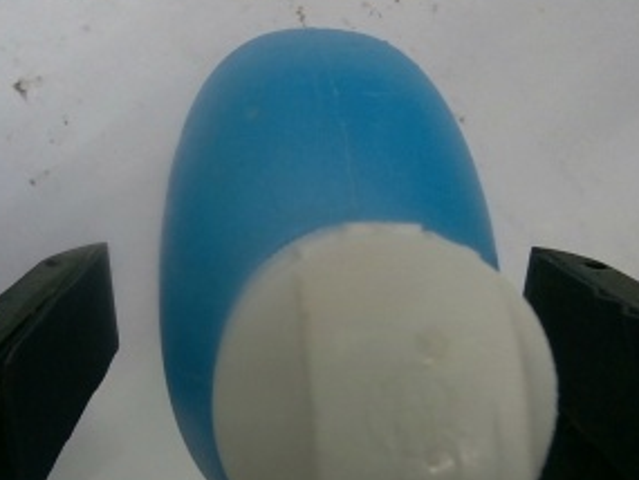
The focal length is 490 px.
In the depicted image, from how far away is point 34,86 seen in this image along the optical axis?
0.21 m

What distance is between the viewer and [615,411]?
82mm

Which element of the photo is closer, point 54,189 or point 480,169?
point 54,189

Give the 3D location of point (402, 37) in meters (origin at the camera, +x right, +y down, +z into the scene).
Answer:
(0.038, -0.095, 0.232)

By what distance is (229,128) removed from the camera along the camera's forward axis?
0.07m

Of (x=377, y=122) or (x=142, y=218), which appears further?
(x=142, y=218)

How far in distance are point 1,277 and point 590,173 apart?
28.8 cm

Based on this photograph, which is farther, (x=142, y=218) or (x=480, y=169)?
(x=480, y=169)

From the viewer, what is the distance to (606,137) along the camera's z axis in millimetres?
253

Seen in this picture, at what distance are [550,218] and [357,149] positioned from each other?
21.5 centimetres

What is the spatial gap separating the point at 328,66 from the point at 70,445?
0.23m

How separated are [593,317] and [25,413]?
8.9 cm

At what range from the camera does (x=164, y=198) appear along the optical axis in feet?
0.72

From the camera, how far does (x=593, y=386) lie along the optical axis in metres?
0.09

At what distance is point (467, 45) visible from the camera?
0.779ft

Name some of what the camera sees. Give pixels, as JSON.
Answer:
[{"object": "ribbed white cap", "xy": [386, 371]}, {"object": "bottle", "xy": [319, 178]}]

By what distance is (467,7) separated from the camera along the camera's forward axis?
0.24m

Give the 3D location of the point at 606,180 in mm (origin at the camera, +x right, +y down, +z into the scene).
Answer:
(140, -29, 255)
